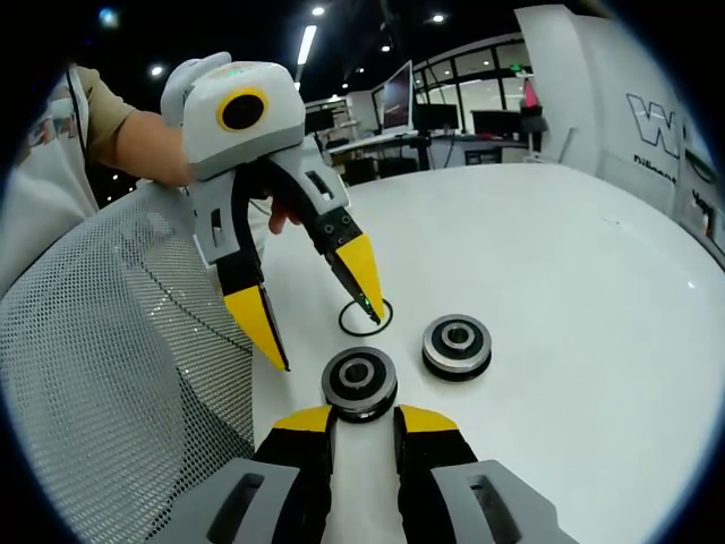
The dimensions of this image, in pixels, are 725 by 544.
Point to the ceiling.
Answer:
[374, 23]

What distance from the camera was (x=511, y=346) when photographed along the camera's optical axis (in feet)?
0.448

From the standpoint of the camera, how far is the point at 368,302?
0.132 meters

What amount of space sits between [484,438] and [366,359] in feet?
0.263

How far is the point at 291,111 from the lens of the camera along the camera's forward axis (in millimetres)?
106

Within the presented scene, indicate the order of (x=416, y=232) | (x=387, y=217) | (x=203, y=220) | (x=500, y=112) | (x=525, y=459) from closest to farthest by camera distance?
1. (x=525, y=459)
2. (x=203, y=220)
3. (x=416, y=232)
4. (x=387, y=217)
5. (x=500, y=112)

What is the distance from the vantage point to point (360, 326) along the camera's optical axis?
0.178 metres

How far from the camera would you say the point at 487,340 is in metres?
0.124

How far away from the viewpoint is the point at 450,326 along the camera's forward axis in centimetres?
13.6

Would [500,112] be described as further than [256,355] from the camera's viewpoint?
Yes

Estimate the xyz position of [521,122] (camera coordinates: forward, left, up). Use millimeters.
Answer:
(1493, -1471, 1550)

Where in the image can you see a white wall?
(668, 149)

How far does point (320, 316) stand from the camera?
0.196 metres

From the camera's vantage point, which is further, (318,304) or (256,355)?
(318,304)

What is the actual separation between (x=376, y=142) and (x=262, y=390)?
2.222 ft

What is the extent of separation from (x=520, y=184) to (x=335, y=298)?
1.670 ft

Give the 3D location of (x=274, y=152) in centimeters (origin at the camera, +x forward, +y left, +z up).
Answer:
(13.0, 5.9, 8.8)

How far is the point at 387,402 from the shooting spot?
0.117m

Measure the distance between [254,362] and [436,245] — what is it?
0.706 feet
